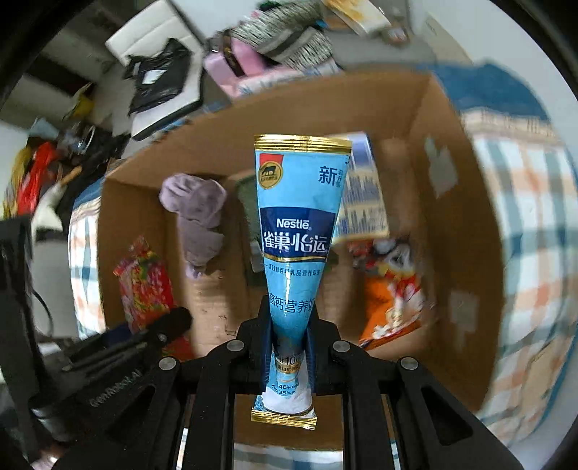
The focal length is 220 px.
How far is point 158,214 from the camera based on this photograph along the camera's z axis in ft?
0.86

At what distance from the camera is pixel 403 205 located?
0.20 metres

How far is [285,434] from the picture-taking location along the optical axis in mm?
120

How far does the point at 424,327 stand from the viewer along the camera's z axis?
0.595 ft

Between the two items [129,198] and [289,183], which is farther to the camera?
[129,198]

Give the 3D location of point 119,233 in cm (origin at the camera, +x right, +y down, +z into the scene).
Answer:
(-19.1, -1.3, 20.0)

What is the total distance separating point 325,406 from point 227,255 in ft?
0.59

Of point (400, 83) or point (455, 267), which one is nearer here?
point (400, 83)

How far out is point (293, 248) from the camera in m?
0.07

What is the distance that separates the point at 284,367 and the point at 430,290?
0.540 feet

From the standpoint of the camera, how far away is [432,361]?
167 millimetres

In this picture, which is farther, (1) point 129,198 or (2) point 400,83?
(1) point 129,198

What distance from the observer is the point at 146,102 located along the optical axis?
688mm

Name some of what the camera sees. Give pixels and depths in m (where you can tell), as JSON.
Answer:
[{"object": "striped bag", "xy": [289, 36]}, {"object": "blue Nestle sachet", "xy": [298, 231], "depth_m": 0.074}]

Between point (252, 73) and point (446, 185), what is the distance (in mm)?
897

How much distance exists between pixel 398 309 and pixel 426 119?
0.498 ft

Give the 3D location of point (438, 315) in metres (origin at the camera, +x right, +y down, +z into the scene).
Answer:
(0.146, 0.068, 0.172)

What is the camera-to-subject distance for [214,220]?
0.720 feet
